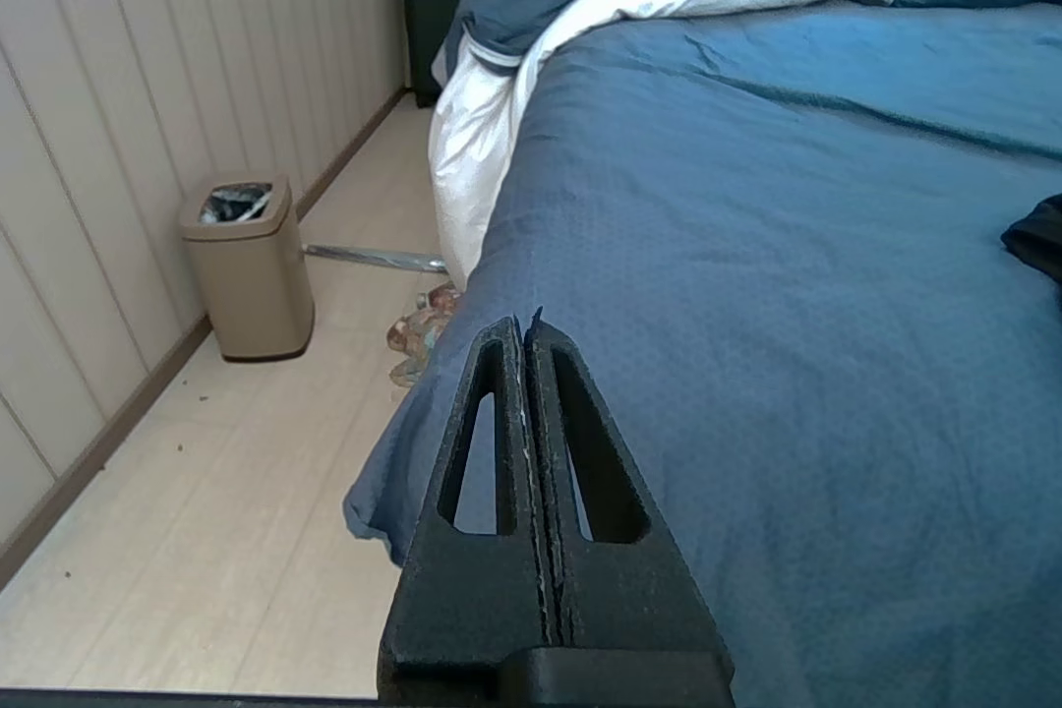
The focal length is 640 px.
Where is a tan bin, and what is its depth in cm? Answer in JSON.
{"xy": [243, 252], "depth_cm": 94.7}
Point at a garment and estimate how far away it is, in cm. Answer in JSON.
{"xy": [1047, 239], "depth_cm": 35.7}
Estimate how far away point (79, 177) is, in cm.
81.8
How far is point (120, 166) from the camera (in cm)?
88.2
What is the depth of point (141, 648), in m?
0.698
